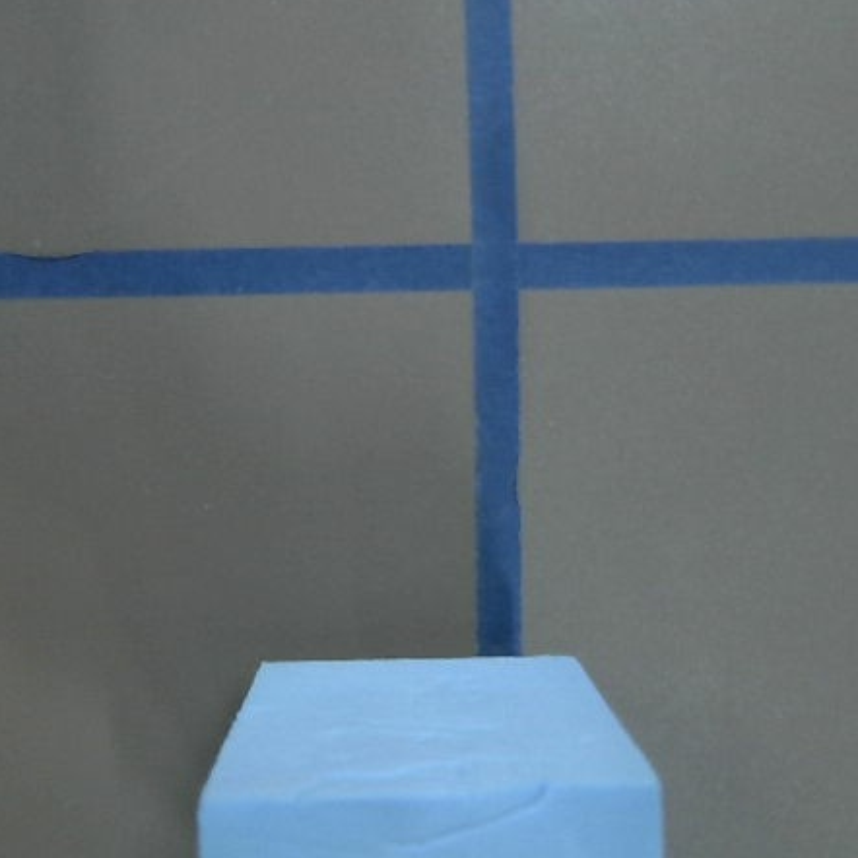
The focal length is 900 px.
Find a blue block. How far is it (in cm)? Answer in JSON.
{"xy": [387, 773], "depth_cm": 12.8}
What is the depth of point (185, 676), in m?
0.197
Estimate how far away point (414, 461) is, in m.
0.195
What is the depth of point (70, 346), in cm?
19.2
